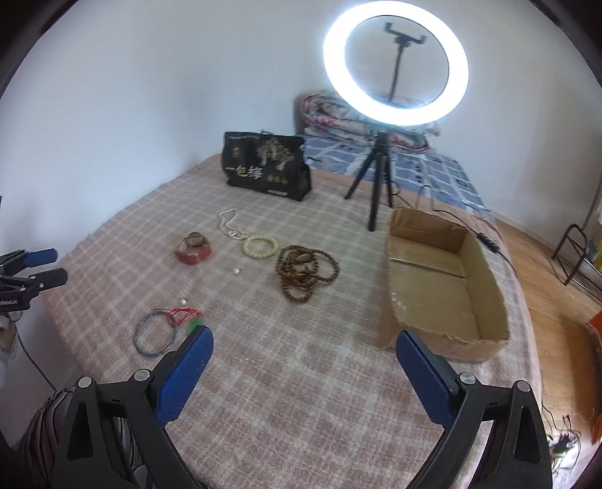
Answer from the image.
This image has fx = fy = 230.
Along the camera's viewing axis, the cardboard box at (485, 285) is 27.3 cm out.
Looking at the spot at pixel (279, 192) and the spot at pixel (342, 271), what sits nearer the lens is the spot at pixel (342, 271).
The estimated depth of the spot at pixel (447, 166) from the camera is 105.3 cm.
The real-world distance between the spot at pixel (279, 192) and the cardboard box at (485, 285) is approximately 46.3 cm.
The camera is separated from the spot at pixel (390, 413) by 19.2 cm.
Along the camera's viewing axis, the spot at pixel (313, 260) is 35.9 cm out.
